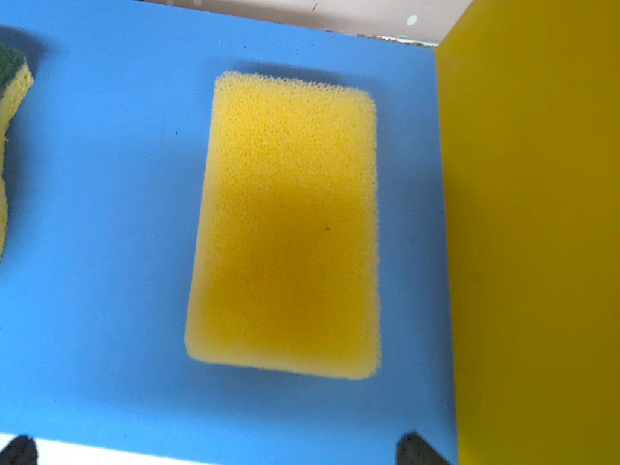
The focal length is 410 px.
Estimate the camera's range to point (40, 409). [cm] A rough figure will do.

About 14cm.

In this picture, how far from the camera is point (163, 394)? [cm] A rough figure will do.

About 15cm.

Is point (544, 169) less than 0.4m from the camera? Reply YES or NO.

YES.

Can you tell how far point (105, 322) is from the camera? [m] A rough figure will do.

About 0.15m.

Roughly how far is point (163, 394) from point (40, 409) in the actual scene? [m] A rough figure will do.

About 0.05m.

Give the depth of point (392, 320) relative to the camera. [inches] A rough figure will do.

About 7in.

